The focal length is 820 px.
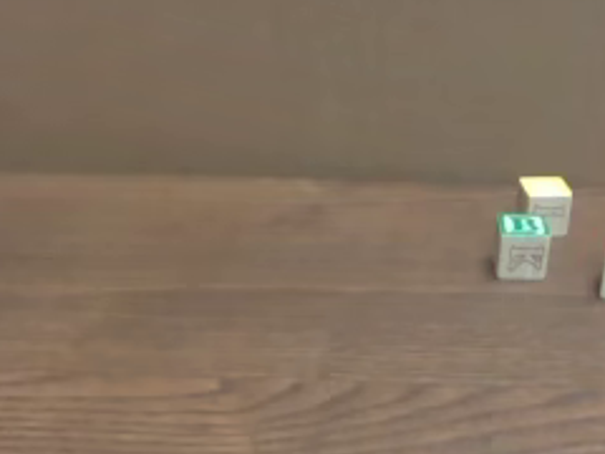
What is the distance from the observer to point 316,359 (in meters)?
0.417

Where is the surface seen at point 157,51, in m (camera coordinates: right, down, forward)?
(-0.100, -0.124, 0.616)

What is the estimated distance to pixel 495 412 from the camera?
37.2 cm

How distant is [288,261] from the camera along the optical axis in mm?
513

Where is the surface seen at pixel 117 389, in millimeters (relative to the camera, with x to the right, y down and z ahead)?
(-88, 79, 403)

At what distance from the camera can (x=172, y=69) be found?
62.0cm

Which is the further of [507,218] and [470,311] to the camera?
[507,218]

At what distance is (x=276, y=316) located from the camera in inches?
17.96

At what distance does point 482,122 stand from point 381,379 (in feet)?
0.882

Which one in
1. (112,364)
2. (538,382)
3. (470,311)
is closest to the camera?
(538,382)

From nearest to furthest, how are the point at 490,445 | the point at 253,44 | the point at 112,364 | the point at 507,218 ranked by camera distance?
1. the point at 490,445
2. the point at 112,364
3. the point at 507,218
4. the point at 253,44

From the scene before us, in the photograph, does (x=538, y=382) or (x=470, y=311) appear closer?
(x=538, y=382)

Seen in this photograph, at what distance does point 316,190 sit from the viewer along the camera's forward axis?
0.608m

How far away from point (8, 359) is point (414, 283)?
0.222 meters

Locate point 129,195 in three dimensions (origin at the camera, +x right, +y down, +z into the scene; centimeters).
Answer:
(-12.1, -2.1, 61.1)

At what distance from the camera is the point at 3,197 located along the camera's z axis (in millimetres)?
611

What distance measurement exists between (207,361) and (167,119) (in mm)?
267

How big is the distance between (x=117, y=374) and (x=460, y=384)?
6.65 inches

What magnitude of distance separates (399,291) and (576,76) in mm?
224

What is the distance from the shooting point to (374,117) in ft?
2.009

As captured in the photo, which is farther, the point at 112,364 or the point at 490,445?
the point at 112,364

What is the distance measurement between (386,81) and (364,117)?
3.2 centimetres

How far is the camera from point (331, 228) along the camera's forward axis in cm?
55.2
